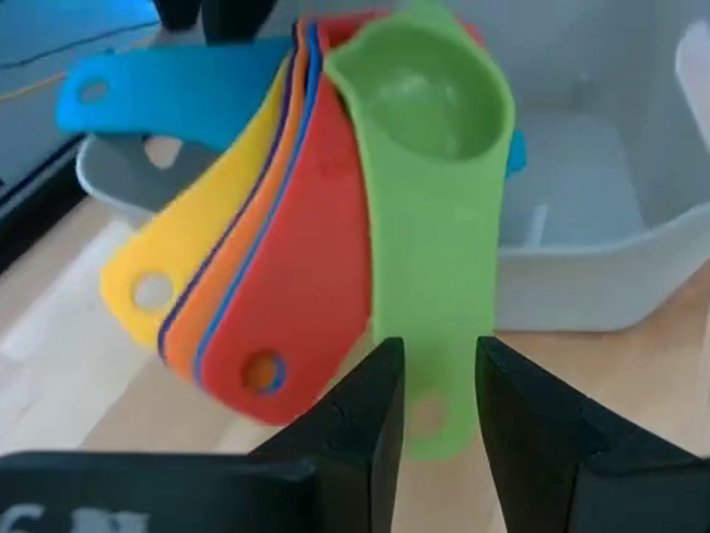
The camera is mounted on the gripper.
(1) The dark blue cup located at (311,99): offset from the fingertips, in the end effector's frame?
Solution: In the gripper's own frame, the offset from the fingertips to the dark blue cup located at (311,99) is 3.2 centimetres to the left, 5.5 centimetres up and 4.0 centimetres forward.
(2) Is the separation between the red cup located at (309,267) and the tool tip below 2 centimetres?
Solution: no
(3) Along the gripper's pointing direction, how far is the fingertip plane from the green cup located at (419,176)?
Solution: Something like 2.9 centimetres.
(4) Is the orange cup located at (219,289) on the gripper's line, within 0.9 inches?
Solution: no
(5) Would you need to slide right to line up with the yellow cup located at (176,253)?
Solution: no
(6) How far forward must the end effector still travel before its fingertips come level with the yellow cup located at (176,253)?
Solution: 2.5 centimetres ahead.
